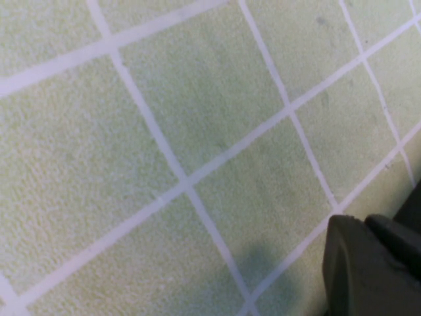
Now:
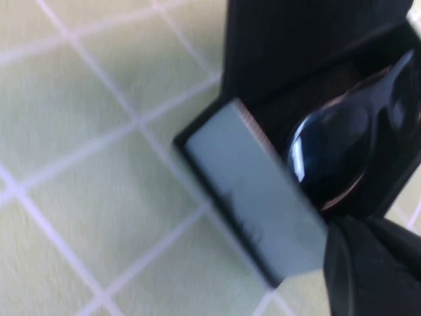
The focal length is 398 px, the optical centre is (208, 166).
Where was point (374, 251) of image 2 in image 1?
on the gripper
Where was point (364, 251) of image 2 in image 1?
on the gripper
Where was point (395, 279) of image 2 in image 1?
on the gripper
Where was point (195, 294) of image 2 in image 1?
out of view
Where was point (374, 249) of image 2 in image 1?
on the gripper
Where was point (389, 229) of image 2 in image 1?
on the gripper
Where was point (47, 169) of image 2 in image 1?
out of view
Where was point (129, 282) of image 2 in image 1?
out of view
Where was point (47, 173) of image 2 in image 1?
out of view
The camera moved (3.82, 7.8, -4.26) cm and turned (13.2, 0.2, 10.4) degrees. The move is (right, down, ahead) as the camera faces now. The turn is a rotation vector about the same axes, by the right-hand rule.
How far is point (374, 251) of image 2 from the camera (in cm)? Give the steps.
Same point in image 1: it moves with the camera, so can't triangulate
Depth ≈ 9.0 cm
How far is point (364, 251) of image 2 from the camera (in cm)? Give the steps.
Same point in image 1: it moves with the camera, so can't triangulate
Depth ≈ 9.0 cm
